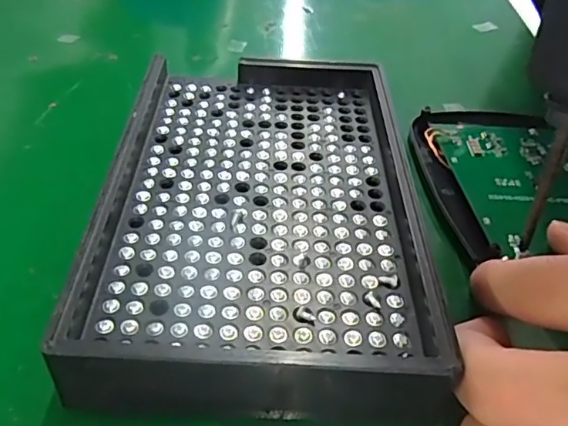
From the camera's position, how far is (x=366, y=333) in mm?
135

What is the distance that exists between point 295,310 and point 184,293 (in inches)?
1.13

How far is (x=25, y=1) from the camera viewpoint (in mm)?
576

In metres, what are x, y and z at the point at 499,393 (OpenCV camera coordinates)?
(0.042, 0.035, 0.111)

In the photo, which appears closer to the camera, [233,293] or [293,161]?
[233,293]

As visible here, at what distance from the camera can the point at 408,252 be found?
15.6 centimetres

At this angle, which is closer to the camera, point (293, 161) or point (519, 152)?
point (293, 161)

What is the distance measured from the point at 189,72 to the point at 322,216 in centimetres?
46.5

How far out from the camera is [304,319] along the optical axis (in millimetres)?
137

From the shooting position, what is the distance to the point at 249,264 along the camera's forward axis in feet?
0.489

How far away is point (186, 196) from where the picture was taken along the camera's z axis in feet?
0.551

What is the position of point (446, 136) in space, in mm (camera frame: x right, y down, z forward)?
(63, -29, 214)

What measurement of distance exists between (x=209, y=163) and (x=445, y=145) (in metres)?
0.092

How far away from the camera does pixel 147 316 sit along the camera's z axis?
5.31 inches

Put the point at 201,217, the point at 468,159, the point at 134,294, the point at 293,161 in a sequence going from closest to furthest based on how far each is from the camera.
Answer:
the point at 134,294 → the point at 201,217 → the point at 293,161 → the point at 468,159

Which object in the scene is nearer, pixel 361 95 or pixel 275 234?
pixel 275 234

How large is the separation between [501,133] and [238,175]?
0.109 metres

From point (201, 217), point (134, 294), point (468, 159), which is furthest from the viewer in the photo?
point (468, 159)

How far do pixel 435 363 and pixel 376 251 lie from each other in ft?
0.140

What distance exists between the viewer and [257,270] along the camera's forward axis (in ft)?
0.483

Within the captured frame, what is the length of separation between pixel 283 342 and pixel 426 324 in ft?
0.118

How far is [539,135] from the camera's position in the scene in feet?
0.715

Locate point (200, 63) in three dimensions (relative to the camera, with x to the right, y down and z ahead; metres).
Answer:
(-0.090, -0.162, 0.588)
